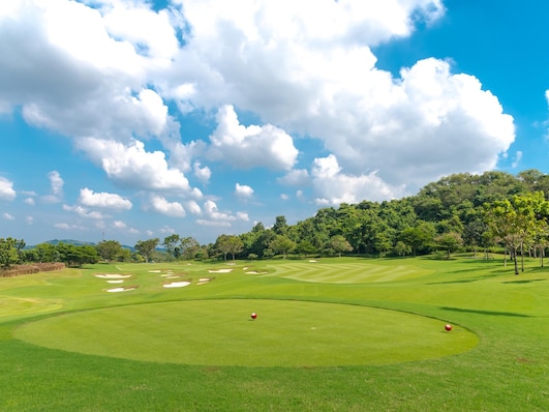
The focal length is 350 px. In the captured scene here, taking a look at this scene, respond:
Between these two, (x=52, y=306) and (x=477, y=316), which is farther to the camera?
(x=52, y=306)

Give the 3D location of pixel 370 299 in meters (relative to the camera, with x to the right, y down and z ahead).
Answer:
(6.24, 6.09, 22.66)

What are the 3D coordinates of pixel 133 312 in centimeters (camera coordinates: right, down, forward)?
(-718, 543, 1783)

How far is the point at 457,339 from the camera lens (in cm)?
1150

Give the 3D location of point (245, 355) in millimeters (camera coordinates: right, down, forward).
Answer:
(-806, 4166, 9713)

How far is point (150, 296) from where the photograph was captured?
30.1 m

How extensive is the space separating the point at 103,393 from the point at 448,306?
59.2 feet

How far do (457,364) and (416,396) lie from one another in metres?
2.59

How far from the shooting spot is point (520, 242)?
4608cm

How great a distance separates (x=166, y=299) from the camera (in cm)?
2439

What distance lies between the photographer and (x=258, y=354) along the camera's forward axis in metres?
9.78

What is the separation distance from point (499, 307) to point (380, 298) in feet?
22.2

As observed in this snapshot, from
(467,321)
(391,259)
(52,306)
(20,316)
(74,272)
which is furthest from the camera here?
(391,259)

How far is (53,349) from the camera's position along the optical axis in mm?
11016

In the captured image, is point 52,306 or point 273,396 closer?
point 273,396

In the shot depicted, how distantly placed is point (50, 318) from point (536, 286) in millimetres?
32518

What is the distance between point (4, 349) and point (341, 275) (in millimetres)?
36397

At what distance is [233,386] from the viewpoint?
7.42m

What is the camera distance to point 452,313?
1632 centimetres

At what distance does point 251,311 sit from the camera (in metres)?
17.1

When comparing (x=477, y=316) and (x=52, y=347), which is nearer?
(x=52, y=347)

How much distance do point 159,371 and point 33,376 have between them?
305cm

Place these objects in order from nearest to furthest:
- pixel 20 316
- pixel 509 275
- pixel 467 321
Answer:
pixel 467 321 < pixel 20 316 < pixel 509 275
